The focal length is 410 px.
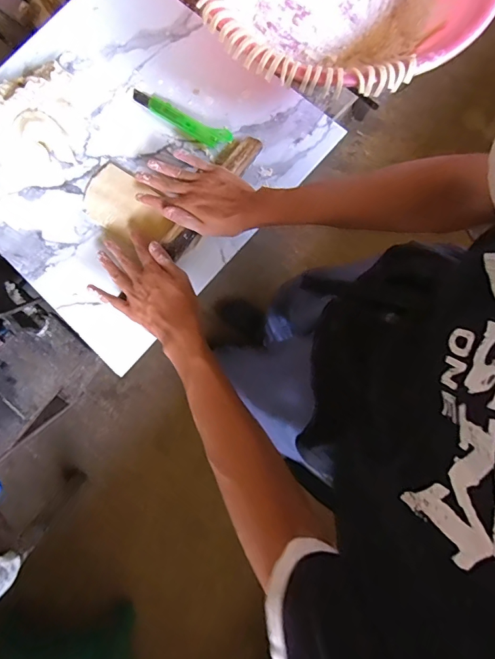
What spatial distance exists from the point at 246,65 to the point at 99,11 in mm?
308

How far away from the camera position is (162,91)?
56.5 centimetres

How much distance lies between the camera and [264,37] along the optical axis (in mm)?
590

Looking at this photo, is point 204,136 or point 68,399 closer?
point 204,136

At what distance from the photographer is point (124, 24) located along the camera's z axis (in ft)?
1.811

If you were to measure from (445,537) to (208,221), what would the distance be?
0.382 meters

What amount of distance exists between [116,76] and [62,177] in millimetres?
188

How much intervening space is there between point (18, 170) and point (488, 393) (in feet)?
2.047

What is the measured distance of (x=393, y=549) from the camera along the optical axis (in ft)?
1.064

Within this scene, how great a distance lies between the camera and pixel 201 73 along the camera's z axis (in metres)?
0.573

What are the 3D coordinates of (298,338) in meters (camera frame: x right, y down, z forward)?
(0.068, -0.004, 0.667)

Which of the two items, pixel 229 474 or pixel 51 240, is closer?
pixel 229 474

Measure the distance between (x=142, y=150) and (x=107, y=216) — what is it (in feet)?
0.389

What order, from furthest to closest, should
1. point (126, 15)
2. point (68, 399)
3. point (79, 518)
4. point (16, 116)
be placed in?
point (79, 518) > point (68, 399) > point (126, 15) > point (16, 116)

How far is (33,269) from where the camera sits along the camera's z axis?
573mm

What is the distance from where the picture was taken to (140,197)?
1.800 feet

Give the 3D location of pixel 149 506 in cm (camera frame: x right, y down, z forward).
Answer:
(-34.2, 52.8, 149.5)

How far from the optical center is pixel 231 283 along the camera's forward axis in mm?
1371

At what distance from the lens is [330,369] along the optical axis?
578 millimetres

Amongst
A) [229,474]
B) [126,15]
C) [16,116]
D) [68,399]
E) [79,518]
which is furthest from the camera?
[79,518]

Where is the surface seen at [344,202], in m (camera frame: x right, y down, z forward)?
(0.101, -0.146, 0.447)

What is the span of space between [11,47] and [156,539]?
1556mm

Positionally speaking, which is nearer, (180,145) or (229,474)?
(229,474)
